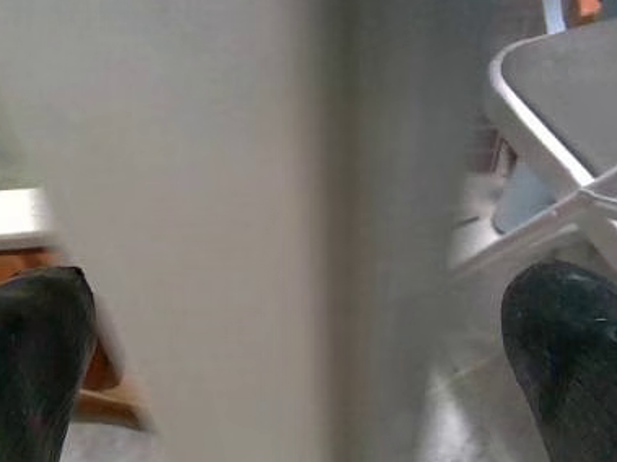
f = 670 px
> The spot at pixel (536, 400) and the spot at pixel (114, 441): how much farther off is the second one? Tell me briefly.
Something like 753 millimetres.
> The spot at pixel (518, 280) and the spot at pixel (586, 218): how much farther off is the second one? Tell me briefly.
Something like 464 millimetres.
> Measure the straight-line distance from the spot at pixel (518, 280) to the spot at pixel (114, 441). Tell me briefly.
Close to 844 millimetres.
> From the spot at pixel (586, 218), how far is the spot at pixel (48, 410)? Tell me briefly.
Estimated: 557 millimetres.
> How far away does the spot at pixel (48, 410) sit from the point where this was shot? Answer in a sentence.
I'd say 80 millimetres.
